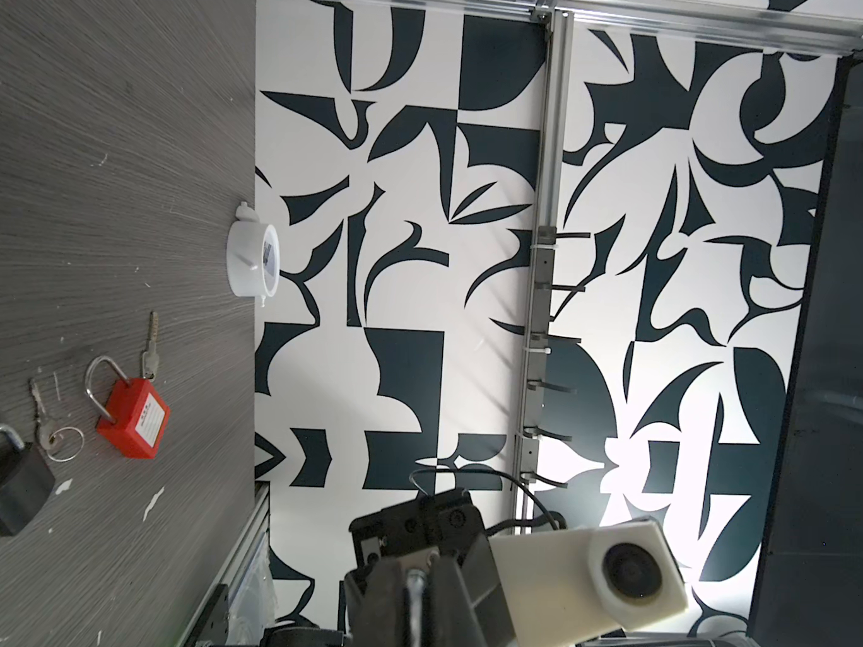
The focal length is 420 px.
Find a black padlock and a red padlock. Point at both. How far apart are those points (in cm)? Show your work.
Black padlock: at (11, 489), depth: about 19.9 cm
Red padlock: at (133, 420), depth: about 28.2 cm
Offset across the image: about 1.6 cm
Depth offset = 28.2 - 19.9 = 8.3 cm
Total distance = sqrt(offset across the image^2 + depth offset^2) = sqrt(1.6^2 + 8.3^2) = 8.5 cm
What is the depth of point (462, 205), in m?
0.681
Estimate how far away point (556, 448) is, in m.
0.745
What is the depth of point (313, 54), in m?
0.636
